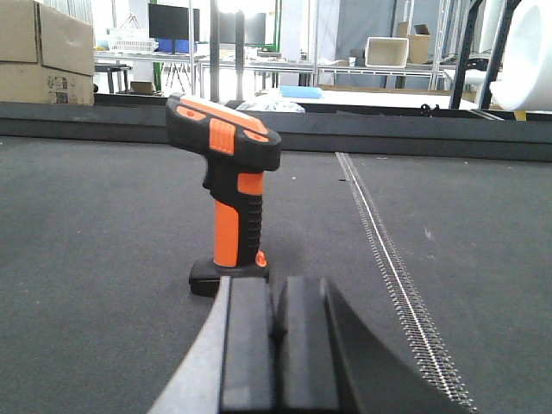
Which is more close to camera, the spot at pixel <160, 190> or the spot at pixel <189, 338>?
the spot at pixel <189, 338>

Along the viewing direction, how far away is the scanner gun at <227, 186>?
around 38.6 centimetres

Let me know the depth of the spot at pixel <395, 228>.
around 58.2 centimetres

